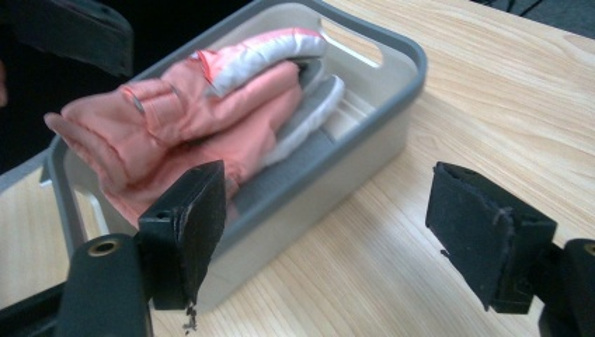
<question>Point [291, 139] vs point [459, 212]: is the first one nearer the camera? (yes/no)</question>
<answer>no</answer>
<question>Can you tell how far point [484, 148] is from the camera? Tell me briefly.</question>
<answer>Roughly 256 mm from the viewpoint.</answer>
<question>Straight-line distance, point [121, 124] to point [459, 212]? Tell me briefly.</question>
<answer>191 mm</answer>
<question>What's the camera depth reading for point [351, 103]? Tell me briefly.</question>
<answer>Estimated at 308 mm.</answer>
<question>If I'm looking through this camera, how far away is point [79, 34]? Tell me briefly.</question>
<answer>Depth: 115 mm.</answer>
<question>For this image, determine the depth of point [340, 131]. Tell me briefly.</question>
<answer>Roughly 295 mm from the viewpoint.</answer>
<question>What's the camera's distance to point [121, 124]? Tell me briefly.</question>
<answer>About 189 mm from the camera.</answer>
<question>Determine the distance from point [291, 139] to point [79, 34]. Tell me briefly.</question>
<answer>roughly 158 mm</answer>
